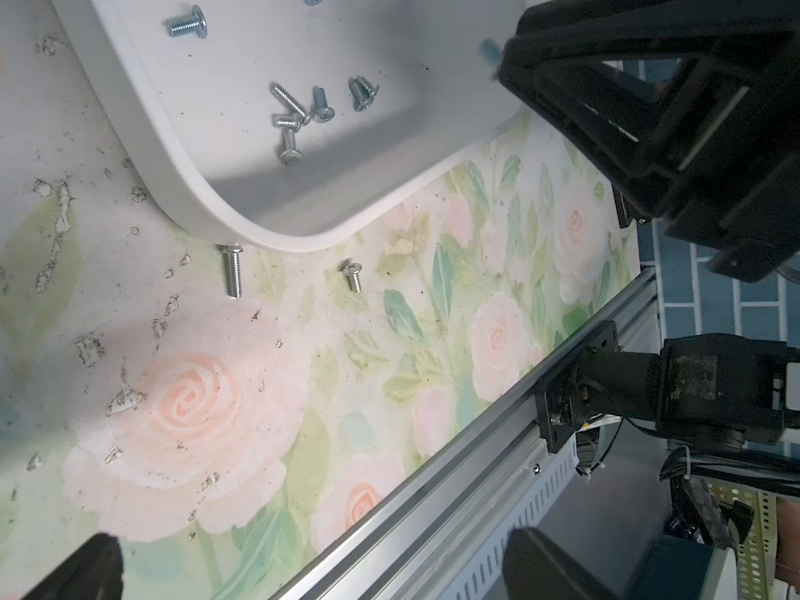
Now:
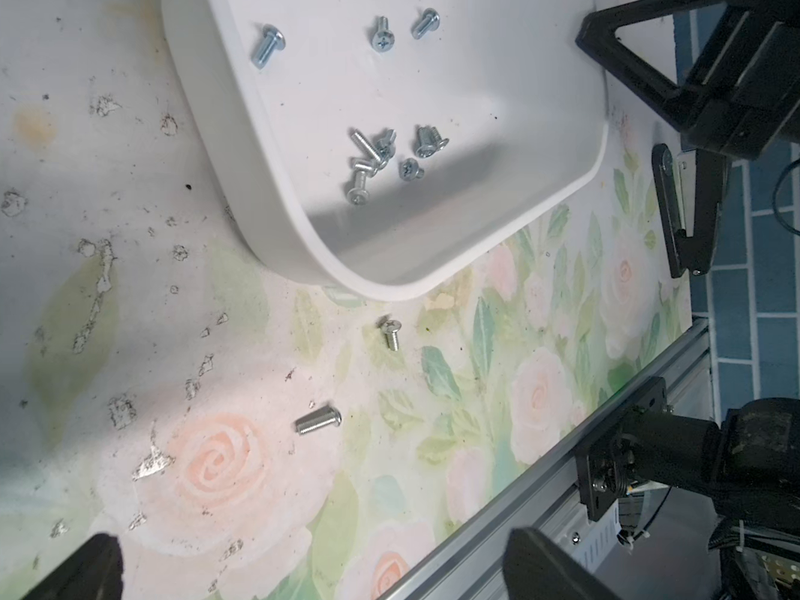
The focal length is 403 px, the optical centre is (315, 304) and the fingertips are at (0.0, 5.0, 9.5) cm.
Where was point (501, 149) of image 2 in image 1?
[433, 103]
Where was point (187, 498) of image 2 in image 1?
[161, 433]
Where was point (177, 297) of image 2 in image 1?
[138, 238]
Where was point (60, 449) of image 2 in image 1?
[30, 385]
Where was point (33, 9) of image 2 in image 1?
out of view
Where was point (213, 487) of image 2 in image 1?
[186, 422]
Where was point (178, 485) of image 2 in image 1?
[151, 421]
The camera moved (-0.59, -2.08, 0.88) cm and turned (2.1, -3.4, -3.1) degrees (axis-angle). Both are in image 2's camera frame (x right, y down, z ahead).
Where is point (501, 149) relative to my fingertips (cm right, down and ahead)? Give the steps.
Same point in image 1: (433, 103)
Lens distortion: small, but non-square pixels can throw off triangulation
Depth by eye: about 27.7 cm
Right of the camera: about 12.9 cm
Down from the camera: about -10.0 cm
Offset = (right, down, depth) - fingertips = (12.9, -10.0, 27.7) - (0.0, 5.0, 9.5) = (12.9, -15.0, 18.2) cm
If I closed now, would that point be between the fingertips? no
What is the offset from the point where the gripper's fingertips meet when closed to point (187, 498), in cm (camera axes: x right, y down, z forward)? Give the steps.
Same point in image 1: (161, 433)
Lens distortion: small
Without the rotation = (161, 433) rotated by (-2.1, 3.4, 3.1) degrees = (179, 439)
Parallax in y = 439 - 498 = -59 px
Pixels from centre = 439 - 304 = 135 px
Depth = (focal length * move down - pixels from centre * move ahead) / parallax = (403 * (-2.08) - 135 * 0.88) / (-59) = (-838.24 - 118.8) / (-59) = -957.04 / (-59) = 16.2 cm
Right of the camera: about -5.1 cm
Down from the camera: about 7.3 cm
Offset = (right, down, depth) - fingertips = (-5.1, 7.3, 16.2) - (0.0, 5.0, 9.5) = (-5.1, 2.3, 6.7) cm
If I closed now, would that point be between the fingertips? no
